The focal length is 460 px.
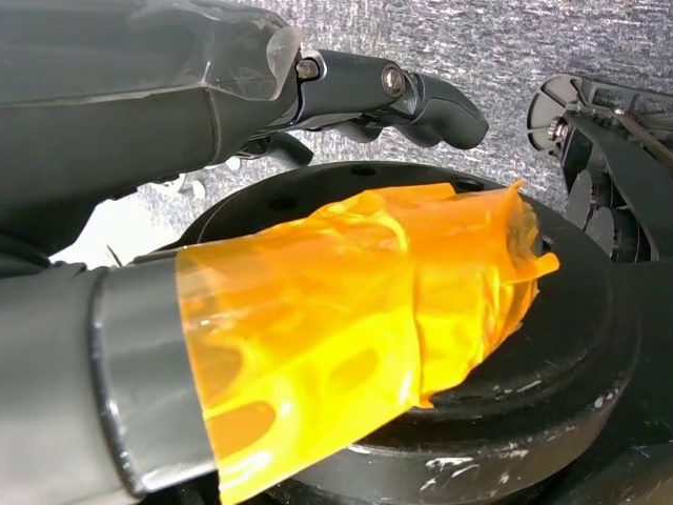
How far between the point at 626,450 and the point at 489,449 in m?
0.077

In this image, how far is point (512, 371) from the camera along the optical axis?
8.9 cm

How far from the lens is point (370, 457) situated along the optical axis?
8.1cm

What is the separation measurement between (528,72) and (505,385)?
1091 mm

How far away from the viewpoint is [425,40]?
1139mm

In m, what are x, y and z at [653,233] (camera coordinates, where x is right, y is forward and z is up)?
(0.226, 0.310, 0.014)

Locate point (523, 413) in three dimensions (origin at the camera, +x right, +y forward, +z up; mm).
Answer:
(36, 86, -31)

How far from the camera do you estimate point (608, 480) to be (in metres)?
0.121

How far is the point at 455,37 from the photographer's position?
108.5 centimetres

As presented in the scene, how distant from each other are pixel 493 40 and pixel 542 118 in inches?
8.72

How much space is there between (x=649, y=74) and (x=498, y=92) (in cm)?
31.5

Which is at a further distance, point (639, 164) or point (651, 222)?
point (639, 164)

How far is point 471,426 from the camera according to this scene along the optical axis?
0.083 meters

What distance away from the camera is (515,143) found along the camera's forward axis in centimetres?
108.0

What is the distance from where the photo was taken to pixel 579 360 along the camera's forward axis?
95 millimetres

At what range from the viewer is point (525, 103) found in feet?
3.376

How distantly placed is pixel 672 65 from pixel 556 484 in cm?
99.2

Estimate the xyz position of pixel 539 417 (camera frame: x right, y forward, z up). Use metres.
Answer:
(0.040, 0.086, -0.032)

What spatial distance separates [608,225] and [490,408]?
0.334m
